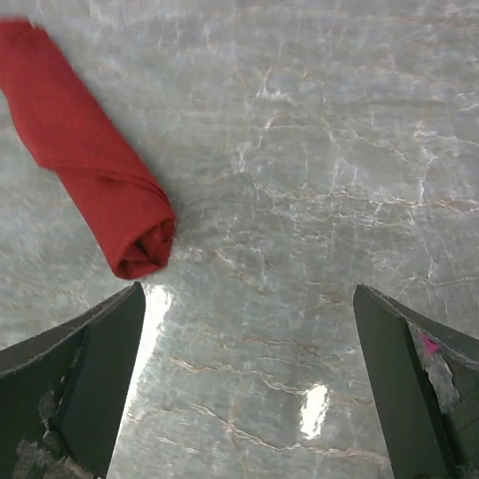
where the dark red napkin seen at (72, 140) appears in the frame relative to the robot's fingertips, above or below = Above.
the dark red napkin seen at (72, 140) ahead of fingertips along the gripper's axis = 174 millimetres.
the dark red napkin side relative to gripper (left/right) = Left.
